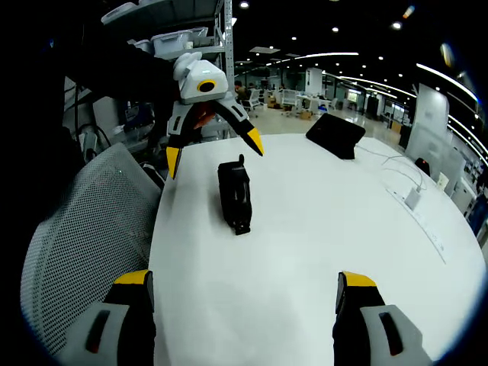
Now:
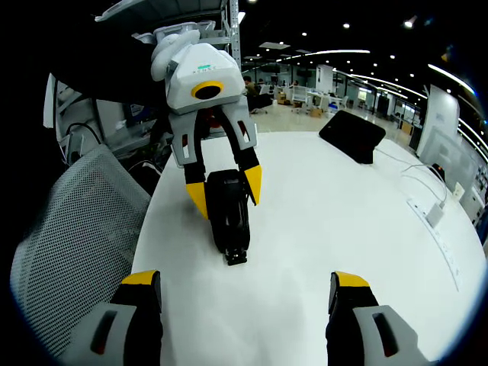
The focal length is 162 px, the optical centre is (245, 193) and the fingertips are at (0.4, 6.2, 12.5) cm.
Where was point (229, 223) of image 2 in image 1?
[237, 197]
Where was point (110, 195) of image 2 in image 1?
[126, 189]
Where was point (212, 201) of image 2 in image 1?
[224, 184]
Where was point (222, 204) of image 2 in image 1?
[231, 184]
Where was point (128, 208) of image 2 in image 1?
[141, 201]
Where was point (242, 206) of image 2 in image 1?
[246, 186]
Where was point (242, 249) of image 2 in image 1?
[246, 221]
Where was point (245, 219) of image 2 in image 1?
[248, 197]
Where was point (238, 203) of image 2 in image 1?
[243, 184]
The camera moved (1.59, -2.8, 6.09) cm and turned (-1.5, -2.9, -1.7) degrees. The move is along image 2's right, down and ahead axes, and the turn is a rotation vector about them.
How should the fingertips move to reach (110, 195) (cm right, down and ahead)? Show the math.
Same point in image 1: (126, 189)
Lens distortion: too large to triangulate
Depth by eye ≈ 21.7 cm
Right of the camera ≈ -24.3 cm
Down from the camera ≈ 0.4 cm
Offset = (right, down, depth) − fingertips = (-24.3, 0.4, 21.7) − (0.4, 6.2, 12.5) = (-24.7, -5.8, 9.2) cm
Between the fingers? no
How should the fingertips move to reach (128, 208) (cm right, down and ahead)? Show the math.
Same point in image 1: (141, 201)
Lens distortion: too large to triangulate
Depth by eye ≈ 25.1 cm
Right of the camera ≈ -22.5 cm
Down from the camera ≈ 2.9 cm
Offset = (right, down, depth) − fingertips = (-22.5, 2.9, 25.1) − (0.4, 6.2, 12.5) = (-22.9, -3.3, 12.6) cm
Between the fingers? no
